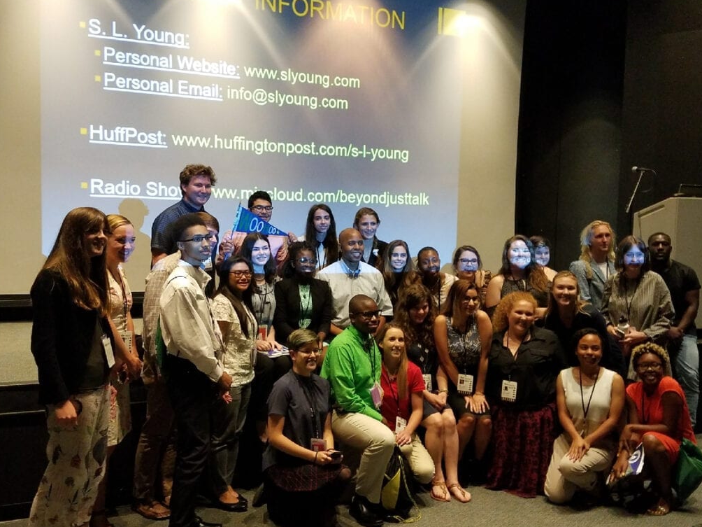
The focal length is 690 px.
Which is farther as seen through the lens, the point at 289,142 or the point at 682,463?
the point at 289,142

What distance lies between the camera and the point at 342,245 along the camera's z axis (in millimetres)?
4219

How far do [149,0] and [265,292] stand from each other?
8.99 ft

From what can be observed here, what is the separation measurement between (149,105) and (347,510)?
3379 millimetres

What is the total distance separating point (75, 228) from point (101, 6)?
332 centimetres

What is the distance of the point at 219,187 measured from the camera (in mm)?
5522

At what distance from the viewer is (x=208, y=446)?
2907 millimetres

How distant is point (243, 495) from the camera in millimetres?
3662

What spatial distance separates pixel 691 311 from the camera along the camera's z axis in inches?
183

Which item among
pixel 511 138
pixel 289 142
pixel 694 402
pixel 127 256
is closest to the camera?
pixel 127 256

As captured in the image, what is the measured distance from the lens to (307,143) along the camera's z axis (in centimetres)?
587

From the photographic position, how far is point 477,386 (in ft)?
12.9

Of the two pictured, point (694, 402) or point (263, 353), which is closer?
point (263, 353)

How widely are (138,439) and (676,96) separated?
19.3 feet

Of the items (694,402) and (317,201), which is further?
(317,201)

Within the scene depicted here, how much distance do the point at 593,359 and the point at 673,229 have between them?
208 cm

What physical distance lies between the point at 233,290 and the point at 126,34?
2.76 m

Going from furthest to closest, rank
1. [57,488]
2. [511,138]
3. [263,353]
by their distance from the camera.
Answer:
[511,138], [263,353], [57,488]

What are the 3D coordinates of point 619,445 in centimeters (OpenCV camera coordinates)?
(144, 98, 369)

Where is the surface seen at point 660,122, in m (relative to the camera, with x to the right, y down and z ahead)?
(3.02, -1.38, 6.71)

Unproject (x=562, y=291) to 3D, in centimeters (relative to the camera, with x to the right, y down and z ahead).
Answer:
(121, 16, 393)

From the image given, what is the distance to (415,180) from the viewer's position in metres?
6.36

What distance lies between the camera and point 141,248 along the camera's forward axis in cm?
536
